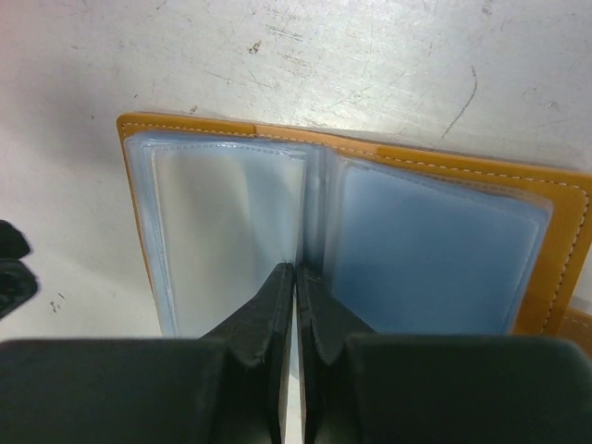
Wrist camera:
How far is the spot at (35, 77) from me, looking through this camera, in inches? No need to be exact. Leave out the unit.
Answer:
7
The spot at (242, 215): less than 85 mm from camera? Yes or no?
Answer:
No.
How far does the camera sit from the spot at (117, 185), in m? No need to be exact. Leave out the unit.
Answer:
0.18
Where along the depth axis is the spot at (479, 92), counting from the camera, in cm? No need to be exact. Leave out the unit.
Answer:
11
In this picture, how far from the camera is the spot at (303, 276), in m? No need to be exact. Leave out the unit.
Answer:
0.12
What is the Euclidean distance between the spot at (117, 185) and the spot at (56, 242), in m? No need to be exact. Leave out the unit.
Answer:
0.07
